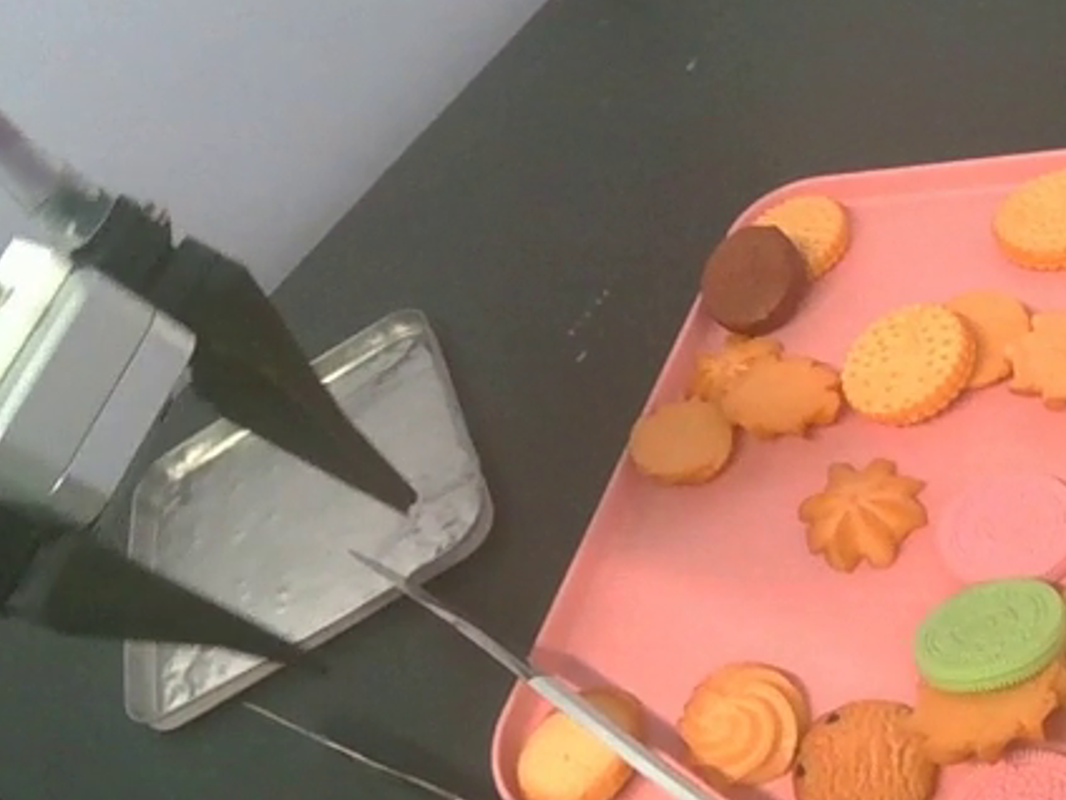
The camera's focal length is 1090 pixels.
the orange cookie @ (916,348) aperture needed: 0.047 m
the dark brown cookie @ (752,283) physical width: 0.044 m
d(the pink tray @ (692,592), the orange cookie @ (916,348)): 0.117 m
